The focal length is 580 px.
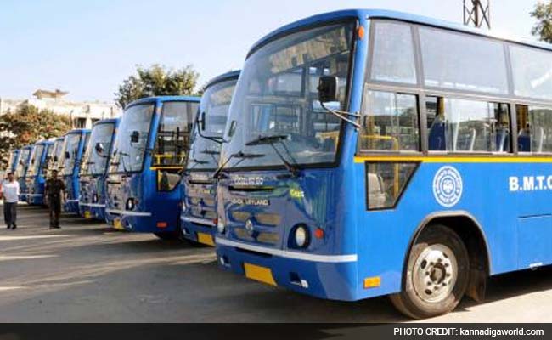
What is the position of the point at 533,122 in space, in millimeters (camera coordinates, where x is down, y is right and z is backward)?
(-553, 3027, -6844)

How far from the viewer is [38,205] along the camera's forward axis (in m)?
25.0

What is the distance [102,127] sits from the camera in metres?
15.3

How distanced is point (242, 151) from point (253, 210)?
0.68 meters

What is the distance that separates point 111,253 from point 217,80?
391cm

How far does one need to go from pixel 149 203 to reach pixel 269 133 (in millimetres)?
5499

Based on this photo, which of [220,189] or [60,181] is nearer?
[220,189]

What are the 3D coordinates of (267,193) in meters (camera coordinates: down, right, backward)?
(0.23, -0.09, -5.64)

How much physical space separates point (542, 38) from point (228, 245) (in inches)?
780

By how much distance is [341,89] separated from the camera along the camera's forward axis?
5.32 m

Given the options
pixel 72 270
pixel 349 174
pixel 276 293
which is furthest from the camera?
pixel 72 270

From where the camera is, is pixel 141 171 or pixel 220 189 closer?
pixel 220 189

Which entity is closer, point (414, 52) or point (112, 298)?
point (414, 52)

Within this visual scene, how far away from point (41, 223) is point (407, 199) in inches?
613

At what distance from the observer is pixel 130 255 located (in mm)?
10727

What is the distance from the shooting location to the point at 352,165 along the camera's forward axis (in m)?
5.09

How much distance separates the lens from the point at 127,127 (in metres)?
11.8

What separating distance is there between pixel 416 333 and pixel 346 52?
267 cm

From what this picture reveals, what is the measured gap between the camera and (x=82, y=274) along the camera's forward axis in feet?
29.0

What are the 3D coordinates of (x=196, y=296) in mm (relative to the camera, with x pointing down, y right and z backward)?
(1571, -989, -7258)

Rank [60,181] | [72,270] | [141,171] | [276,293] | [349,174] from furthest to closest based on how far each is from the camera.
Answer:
[60,181]
[141,171]
[72,270]
[276,293]
[349,174]

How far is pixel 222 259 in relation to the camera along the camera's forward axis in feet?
21.1

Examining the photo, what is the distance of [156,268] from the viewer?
30.5 ft
